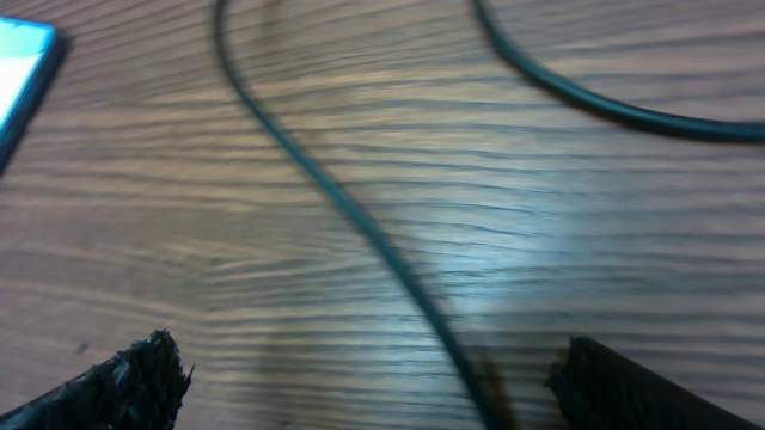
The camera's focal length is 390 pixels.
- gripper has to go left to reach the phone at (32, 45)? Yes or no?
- Yes
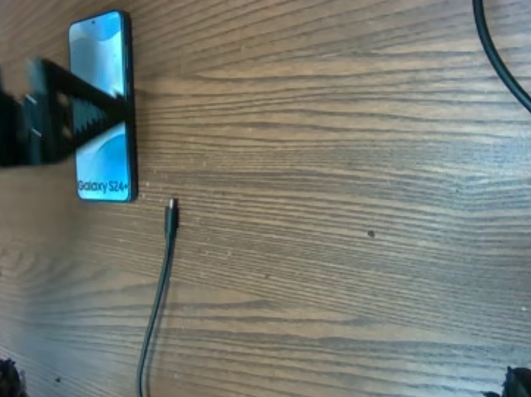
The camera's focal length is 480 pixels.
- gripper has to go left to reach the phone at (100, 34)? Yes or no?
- Yes
